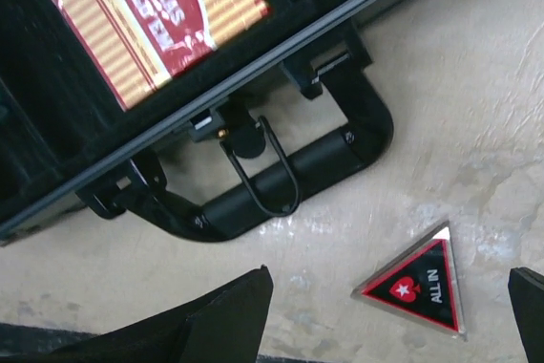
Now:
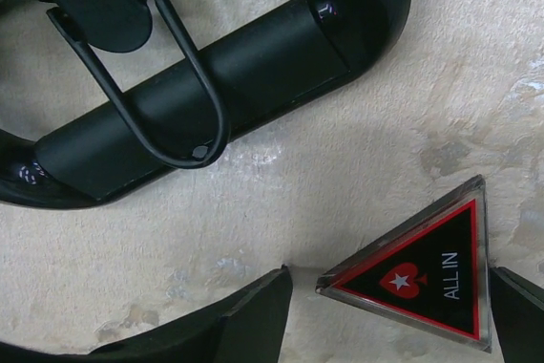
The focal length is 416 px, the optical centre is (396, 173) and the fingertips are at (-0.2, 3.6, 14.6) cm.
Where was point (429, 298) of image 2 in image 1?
[422, 301]
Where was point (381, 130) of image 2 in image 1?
[385, 195]
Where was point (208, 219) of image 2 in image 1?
[285, 250]
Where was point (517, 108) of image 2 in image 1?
[465, 179]
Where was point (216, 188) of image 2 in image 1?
[290, 231]
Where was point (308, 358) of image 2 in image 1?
[346, 348]
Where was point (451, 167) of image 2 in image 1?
[429, 216]
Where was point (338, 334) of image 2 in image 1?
[365, 330]
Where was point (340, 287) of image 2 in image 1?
[366, 293]
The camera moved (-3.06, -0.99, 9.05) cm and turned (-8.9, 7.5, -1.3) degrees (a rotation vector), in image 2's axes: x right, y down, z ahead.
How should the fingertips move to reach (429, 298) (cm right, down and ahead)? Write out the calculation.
Match in image 1: (422, 301)
Lens distortion: small
Corrected for the turn = (422, 301) rotated by (8.9, -7.5, 1.3) degrees = (365, 233)
Shift in y = 233 − 298 = -65 px
Pixels from centre = 233 − 173 = 60 px
Depth = (focal length × move down − pixels from centre × move ahead) / shift = (416 × (-0.99) − 60 × 9.05) / (-65) = (-411.84 − 543) / (-65) = -954.84 / (-65) = 14.7 cm
Right of the camera = (x − centre x) × depth / focal length = (429 − 396) × 14.7 / 416 = 1.2 cm
Down from the camera = (y − centre y) × depth / focal length = (298 − 173) × 14.7 / 416 = 4.4 cm
Offset = (right, down, depth) − fingertips = (1.2, 4.4, 14.7) − (-0.2, 3.6, 14.6) = (1.4, 0.8, 0.1) cm
Between the fingers? yes
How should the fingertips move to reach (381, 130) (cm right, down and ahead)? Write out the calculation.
Match in image 1: (385, 195)
Lens distortion: small
Corrected for the turn = (385, 195) rotated by (8.9, -7.5, 1.3) degrees = (330, 129)
Shift in x = 330 − 381 = -51 px
Pixels from centre = 330 − 396 = -66 px
Depth = (focal length × move right − pixels from centre × move ahead) / shift = (416 × (-3.06) − (-66) × 9.05) / (-51) = (-1272.96 − (-597.3)) / (-51) = -675.66 / (-51) = 13.2 cm
Right of the camera = (x − centre x) × depth / focal length = (381 − 396) × 13.2 / 416 = -0.5 cm
Down from the camera = (y − centre y) × depth / focal length = (130 − 173) × 13.2 / 416 = -1.4 cm
Offset = (right, down, depth) − fingertips = (-0.5, -1.4, 13.2) − (-0.2, 3.6, 14.6) = (-0.3, -5.0, -1.4) cm
Between the fingers? no
